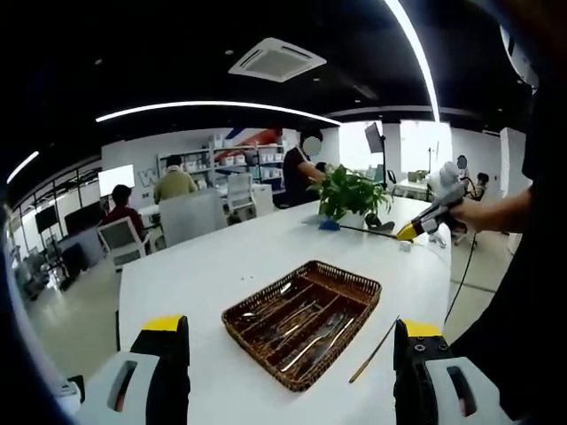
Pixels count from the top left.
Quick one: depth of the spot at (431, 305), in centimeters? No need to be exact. About 40 centimeters
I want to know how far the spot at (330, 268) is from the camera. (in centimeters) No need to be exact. About 58 centimeters
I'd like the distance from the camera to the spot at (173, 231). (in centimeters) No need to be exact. About 103 centimeters
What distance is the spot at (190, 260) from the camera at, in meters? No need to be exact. About 0.76 meters
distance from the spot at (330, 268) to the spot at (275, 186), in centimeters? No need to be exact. About 588 centimeters
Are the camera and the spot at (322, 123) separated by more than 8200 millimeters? Nope
